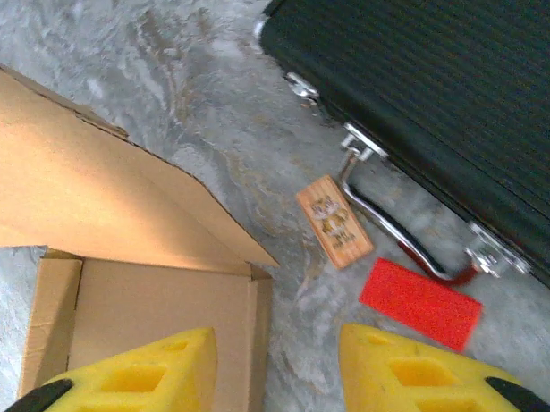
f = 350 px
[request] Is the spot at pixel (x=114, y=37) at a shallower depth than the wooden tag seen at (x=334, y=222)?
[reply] nope
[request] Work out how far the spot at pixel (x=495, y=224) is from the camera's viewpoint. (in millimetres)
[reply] approximately 166 mm
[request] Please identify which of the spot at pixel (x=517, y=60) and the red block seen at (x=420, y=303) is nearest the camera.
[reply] the spot at pixel (x=517, y=60)
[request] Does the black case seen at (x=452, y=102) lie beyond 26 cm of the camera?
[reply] nope
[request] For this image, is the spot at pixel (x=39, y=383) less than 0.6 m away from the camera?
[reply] yep
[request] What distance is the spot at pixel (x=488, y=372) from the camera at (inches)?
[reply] approximately 2.6 in
